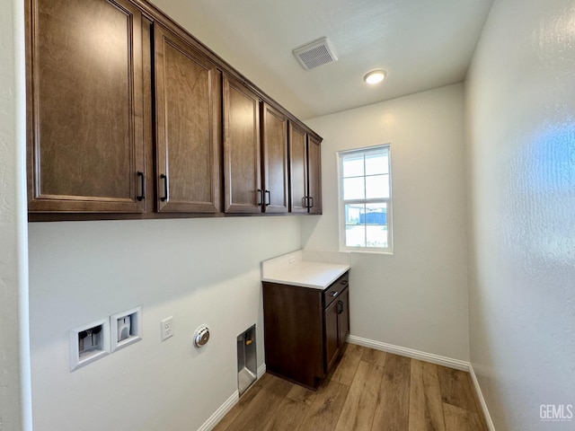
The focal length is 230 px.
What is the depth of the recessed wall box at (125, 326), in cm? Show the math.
Opposite edges: (140, 306), (111, 351)
Actual size ≈ 27.8 cm
Size in pixels = √((140 - 111)² + (351 - 306)²) = 54 px
Depth = focal length · actual size / size in pixels = 230 · 27.8 / 54 = 118.4 cm
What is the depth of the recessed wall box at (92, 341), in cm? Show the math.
Opposite edges: (107, 319), (70, 370)
Actual size ≈ 29.6 cm
Size in pixels = √((107 - 70)² + (370 - 319)²) = 63 px
Depth = focal length · actual size / size in pixels = 230 · 29.6 / 63 = 108.1 cm
